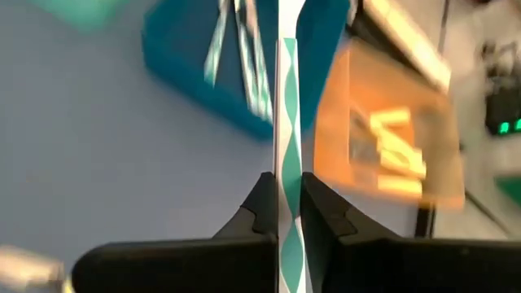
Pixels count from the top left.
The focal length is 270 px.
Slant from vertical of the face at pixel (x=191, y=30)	89 degrees
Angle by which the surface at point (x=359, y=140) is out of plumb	84 degrees
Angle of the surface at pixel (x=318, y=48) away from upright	6 degrees
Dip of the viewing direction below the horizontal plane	58 degrees
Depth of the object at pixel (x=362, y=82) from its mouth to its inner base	58 mm
